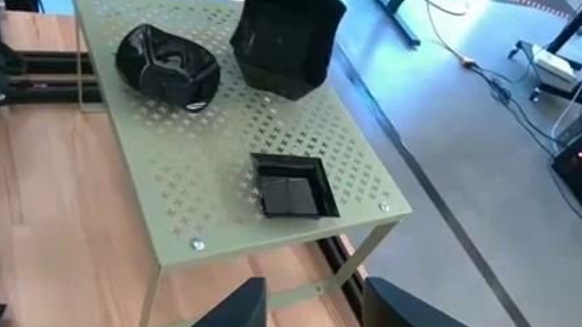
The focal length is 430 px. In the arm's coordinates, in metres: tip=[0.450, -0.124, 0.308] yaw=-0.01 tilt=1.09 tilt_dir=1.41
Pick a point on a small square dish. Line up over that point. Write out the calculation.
Small square dish: pixel (292, 186)
Spot straight below the gripper: below the picture
Gap right in the picture ≈ 0.038 m
Gap up in the picture ≈ 0.186 m
Picture right, in the arm's axes = (cos(yaw), sin(yaw)) = (cos(-0.01), sin(-0.01)) = (1.000, -0.010)
Picture up, in the arm's axes = (-sin(yaw), cos(yaw)) = (0.010, 1.000)
Move = gap right × picture right + gap up × picture up = 0.038 × (1.000, -0.010) + 0.186 × (0.010, 1.000) = (0.040, 0.186) m
Target = tip + move = (0.450, -0.124) + (0.040, 0.186) = (0.490, 0.062) m
Length of the move = √(0.040² + 0.186²) = 0.190 m
Lined up already (within 0.02 m)? 0.190 ≥ 0.02, so no
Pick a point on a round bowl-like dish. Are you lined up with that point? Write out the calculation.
Round bowl-like dish: pixel (168, 64)
Spot straight below the gripper: below the picture
Gap right in the picture ≈ -0.076 m
Gap up in the picture ≈ 0.277 m
Picture right, in the arm's axes = (cos(yaw), sin(yaw)) = (cos(-0.01), sin(-0.01)) = (1.000, -0.010)
Picture up, in the arm's axes = (-sin(yaw), cos(yaw)) = (0.010, 1.000)
Move = gap right × picture right + gap up × picture up = -0.076 × (1.000, -0.010) + 0.277 × (0.010, 1.000) = (-0.073, 0.278) m
Target = tip + move = (0.450, -0.124) + (-0.073, 0.278) = (0.377, 0.154) m
Length of the move = √((-0.073)² + 0.278²) = 0.287 m
Lined up (within 0.02 m)? 0.287 ≥ 0.02, so no
